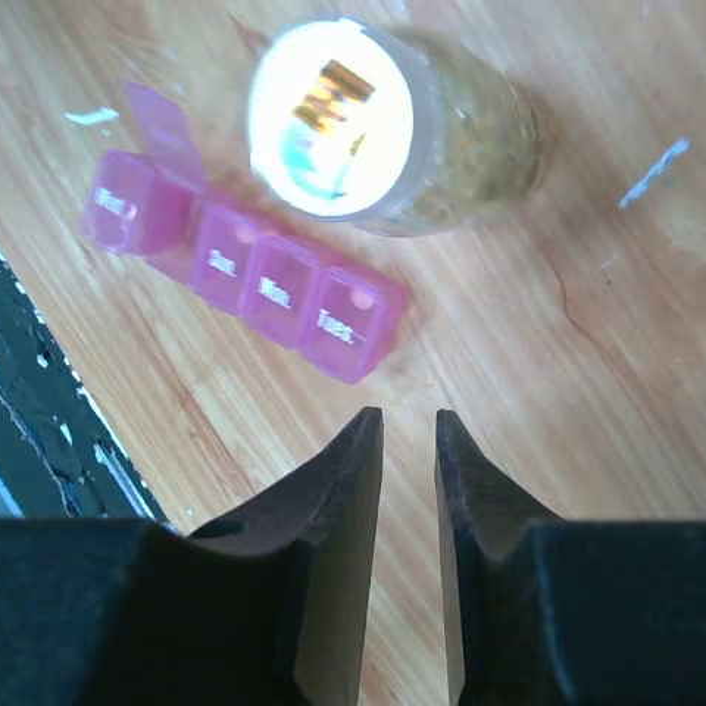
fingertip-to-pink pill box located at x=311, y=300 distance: 8.4 cm.
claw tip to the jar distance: 7.3 cm.
